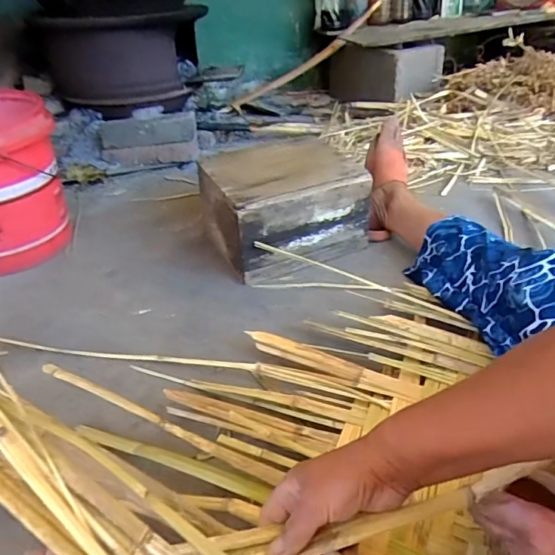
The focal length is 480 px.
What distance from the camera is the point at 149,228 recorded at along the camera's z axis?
1054mm

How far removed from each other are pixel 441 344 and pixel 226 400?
11.77 inches

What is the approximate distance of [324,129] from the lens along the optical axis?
4.663ft

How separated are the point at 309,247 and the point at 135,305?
1.038ft

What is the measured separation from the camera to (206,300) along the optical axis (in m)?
0.808

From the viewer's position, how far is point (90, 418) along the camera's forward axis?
62.6cm

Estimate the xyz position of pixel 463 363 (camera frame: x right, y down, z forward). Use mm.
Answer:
(245, 113, 625)

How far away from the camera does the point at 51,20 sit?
1212 millimetres

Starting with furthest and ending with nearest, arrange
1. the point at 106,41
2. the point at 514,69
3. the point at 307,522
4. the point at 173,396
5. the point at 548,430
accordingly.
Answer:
the point at 514,69 → the point at 106,41 → the point at 173,396 → the point at 307,522 → the point at 548,430

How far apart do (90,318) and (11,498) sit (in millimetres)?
454

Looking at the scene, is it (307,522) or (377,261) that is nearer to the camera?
(307,522)

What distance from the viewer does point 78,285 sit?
850 mm

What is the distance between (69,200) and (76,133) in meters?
0.276

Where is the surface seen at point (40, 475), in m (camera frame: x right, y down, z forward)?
(-0.172, 0.143, 0.356)

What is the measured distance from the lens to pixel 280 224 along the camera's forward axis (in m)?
0.796

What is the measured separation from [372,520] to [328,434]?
0.524 feet

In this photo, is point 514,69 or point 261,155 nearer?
point 261,155

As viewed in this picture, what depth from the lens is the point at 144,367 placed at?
2.247 ft

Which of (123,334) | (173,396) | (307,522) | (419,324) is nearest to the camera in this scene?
(307,522)

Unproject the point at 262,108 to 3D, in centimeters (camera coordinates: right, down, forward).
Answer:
(-5.5, -61.8, 172.4)

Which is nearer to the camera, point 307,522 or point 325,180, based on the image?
point 307,522

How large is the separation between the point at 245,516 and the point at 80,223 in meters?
0.769

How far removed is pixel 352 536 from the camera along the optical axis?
1.270ft
